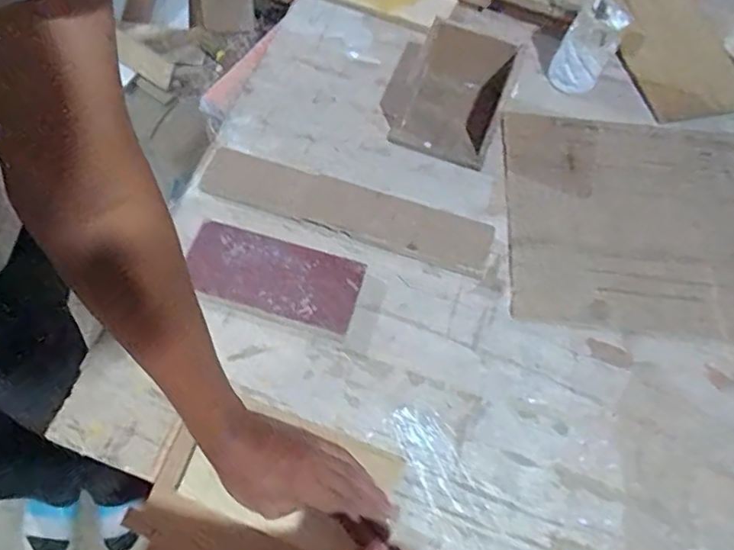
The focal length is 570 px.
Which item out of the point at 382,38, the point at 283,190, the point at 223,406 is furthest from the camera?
the point at 382,38

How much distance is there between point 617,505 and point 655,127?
0.47 metres

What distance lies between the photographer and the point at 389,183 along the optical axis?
2.277 ft

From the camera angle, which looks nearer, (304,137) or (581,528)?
(581,528)

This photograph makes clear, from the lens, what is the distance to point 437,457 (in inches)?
21.91

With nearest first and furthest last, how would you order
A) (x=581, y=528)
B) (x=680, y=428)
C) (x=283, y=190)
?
(x=581, y=528) < (x=680, y=428) < (x=283, y=190)

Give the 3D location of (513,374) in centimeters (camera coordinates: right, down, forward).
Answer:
(14.6, 10.2, 60.8)

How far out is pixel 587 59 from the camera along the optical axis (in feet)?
2.45

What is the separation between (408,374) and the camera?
593 mm

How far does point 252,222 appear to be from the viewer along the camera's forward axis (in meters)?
0.65

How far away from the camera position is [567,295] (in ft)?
2.16

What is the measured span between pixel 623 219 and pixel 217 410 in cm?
53.1

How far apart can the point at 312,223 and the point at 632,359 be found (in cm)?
36.7

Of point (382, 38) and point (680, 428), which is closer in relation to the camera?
point (680, 428)

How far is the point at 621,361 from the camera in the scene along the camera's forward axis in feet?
2.04

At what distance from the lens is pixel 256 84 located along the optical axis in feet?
2.48

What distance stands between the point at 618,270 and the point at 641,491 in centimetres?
23.8

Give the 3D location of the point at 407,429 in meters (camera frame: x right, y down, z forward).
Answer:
(0.037, 0.151, 0.567)

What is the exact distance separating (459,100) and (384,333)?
34.7 centimetres

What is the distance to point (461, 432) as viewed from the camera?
1.868ft

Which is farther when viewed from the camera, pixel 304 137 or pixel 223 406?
pixel 304 137

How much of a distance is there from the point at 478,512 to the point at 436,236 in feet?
0.95

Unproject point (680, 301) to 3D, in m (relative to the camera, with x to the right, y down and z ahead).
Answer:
(0.335, 0.029, 0.666)
